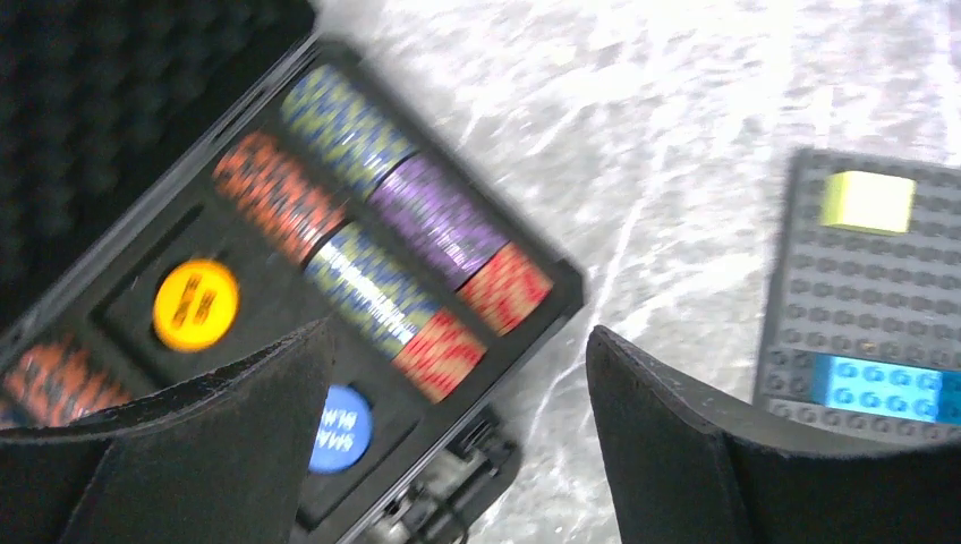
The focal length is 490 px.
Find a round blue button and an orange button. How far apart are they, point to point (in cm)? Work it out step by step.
Round blue button: pixel (345, 431), depth ≈ 28.1 cm
Orange button: pixel (198, 295), depth ≈ 27.8 cm
Offset in the image plane ≈ 11.4 cm
Depth offset = 28.1 - 27.8 = 0.3 cm
Straight-line distance = sqrt(offset in the image plane^2 + depth offset^2) = sqrt(11.4^2 + 0.3^2) = 11.4 cm
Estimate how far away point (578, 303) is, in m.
0.272
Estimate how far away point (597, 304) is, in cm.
32.4
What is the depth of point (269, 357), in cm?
10.8
